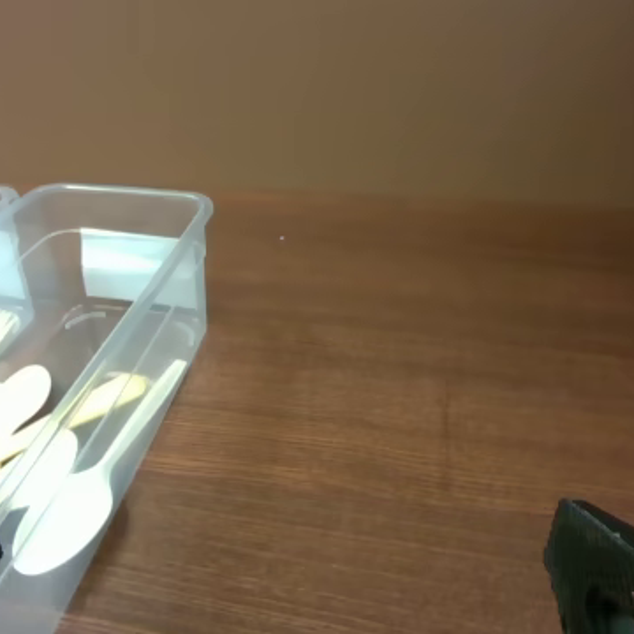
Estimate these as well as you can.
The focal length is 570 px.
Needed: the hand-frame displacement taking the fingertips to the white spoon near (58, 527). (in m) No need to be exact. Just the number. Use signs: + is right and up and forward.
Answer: -0.10, -0.13, 0.13
